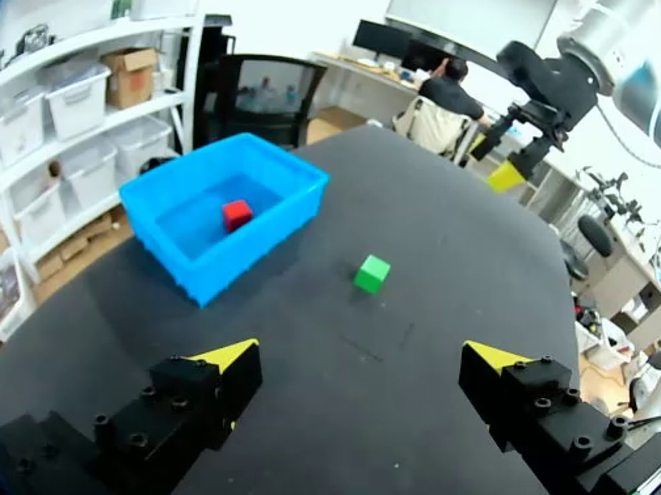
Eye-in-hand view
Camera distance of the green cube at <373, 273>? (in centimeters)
It's about 31.8 centimeters away.
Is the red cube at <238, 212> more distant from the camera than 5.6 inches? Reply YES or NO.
YES
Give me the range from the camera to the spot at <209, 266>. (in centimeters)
The camera is 24.0 centimeters from the spot at <209, 266>.
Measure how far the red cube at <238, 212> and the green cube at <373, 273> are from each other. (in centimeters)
Around 17.9 centimeters.
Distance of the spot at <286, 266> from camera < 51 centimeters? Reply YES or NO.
YES
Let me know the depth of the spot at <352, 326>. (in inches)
Roughly 11.5 inches.
